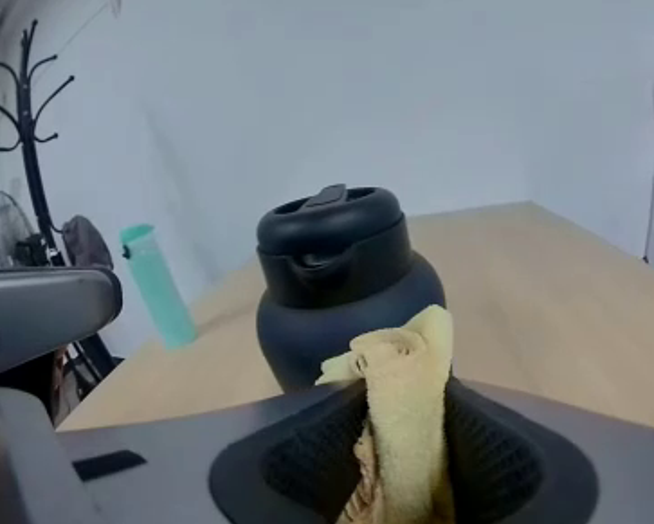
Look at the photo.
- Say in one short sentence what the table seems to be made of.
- The table seems to be made of light-coloured wood.
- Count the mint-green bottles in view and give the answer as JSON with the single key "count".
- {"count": 1}
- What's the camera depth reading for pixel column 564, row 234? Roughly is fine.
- 0.50 m from the camera.
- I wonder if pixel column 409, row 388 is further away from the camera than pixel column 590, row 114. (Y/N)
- N
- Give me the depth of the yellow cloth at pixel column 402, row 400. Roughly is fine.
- The depth is 0.09 m.
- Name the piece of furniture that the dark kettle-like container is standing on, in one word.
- Table
